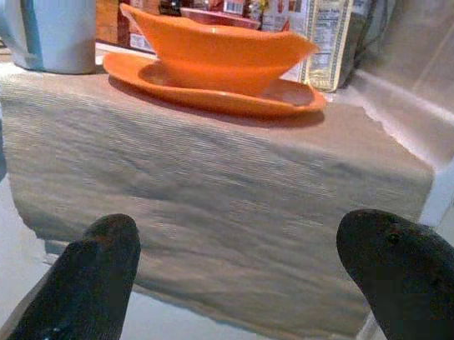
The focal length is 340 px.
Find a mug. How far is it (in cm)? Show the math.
Pixel: (47, 35)
Opposite edges: (1, 37), (94, 37)
Span in the image = 94 - 1 = 93 px
Real span ~ 8.1 cm
Distance = focal length * real span / span in the image = 340 * 8.1 / 93 = 29.6 cm
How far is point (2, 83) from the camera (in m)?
0.272
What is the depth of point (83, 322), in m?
0.060
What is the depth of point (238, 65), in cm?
27.8
